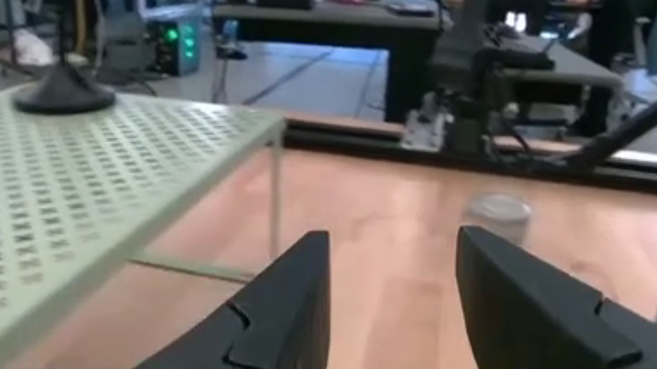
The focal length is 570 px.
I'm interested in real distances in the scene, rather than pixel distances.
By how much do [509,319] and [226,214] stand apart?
498 mm

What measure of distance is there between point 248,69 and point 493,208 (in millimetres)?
4430

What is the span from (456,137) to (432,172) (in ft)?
0.203

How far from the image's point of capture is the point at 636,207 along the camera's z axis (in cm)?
64.0

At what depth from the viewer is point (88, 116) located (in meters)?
0.384

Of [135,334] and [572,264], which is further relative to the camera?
[572,264]

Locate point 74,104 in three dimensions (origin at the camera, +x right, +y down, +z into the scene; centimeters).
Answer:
(-17.3, -5.5, 38.3)

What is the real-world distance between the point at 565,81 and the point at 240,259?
0.796 meters

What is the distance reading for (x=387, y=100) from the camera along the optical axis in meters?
1.115

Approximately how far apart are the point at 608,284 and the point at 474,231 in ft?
1.447

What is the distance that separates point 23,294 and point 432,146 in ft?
1.991

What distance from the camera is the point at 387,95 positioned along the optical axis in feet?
3.636

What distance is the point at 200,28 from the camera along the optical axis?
16.600ft

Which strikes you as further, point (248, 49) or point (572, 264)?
point (248, 49)

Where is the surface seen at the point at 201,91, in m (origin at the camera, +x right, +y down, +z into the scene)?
(-0.960, -0.706, 4.270)

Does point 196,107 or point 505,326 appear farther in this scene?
point 196,107

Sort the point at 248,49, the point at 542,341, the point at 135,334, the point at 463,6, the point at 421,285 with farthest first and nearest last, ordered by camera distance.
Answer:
the point at 248,49, the point at 463,6, the point at 421,285, the point at 135,334, the point at 542,341

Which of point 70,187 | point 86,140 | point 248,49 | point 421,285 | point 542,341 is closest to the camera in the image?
point 542,341

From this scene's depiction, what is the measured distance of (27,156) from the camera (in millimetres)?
307

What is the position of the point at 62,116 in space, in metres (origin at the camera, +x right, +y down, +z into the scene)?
(-0.180, -0.046, 0.381)

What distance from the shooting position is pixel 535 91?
3.526 ft

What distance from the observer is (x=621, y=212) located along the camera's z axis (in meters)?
0.622

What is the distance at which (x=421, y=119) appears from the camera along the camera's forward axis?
83.8cm
